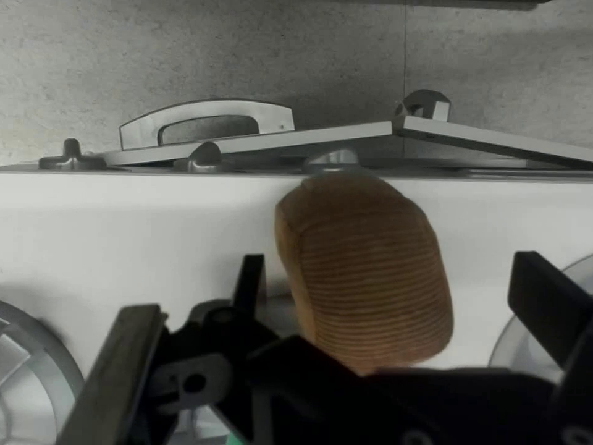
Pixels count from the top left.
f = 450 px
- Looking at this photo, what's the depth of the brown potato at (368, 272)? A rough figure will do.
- Around 140mm.
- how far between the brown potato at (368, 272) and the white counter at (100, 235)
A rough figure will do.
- Around 137mm.
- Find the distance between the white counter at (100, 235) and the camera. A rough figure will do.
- Around 215mm.
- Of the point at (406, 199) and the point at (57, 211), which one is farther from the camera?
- The point at (57, 211).
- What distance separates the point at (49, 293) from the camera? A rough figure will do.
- Around 221mm.
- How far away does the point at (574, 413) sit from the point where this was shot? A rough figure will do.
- Around 74mm.
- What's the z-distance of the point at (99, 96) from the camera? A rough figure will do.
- Around 641mm.
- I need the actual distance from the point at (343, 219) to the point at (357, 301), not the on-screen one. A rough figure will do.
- Around 26mm.
